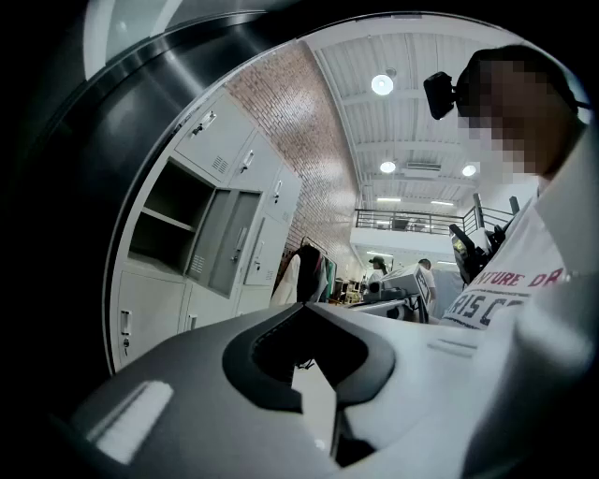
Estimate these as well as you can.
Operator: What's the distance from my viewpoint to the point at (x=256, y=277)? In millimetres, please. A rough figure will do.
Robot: 855
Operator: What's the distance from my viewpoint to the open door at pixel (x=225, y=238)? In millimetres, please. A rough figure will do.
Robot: 515
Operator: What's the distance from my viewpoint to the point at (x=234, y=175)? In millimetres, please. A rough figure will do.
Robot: 655
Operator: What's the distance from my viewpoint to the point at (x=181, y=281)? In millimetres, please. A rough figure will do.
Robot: 472
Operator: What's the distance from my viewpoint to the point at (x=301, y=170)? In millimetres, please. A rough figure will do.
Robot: 2006
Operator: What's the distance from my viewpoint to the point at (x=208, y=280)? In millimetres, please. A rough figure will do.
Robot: 467
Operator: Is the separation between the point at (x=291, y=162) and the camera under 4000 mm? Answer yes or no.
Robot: Yes.
